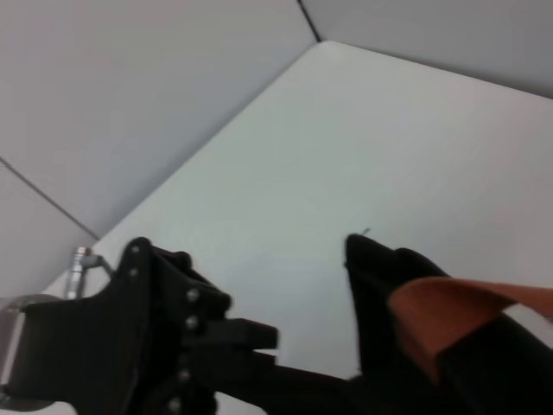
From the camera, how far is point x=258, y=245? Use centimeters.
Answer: roughly 51.5 centimetres
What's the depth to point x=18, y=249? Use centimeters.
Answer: roughly 64.1 centimetres
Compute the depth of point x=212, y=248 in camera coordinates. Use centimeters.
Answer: roughly 54.6 centimetres
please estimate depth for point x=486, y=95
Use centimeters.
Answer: roughly 48.5 centimetres
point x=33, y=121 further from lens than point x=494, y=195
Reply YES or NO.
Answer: YES
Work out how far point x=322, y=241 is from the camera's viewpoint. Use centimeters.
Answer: roughly 47.6 centimetres
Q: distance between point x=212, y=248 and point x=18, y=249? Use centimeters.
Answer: roughly 26.4 centimetres
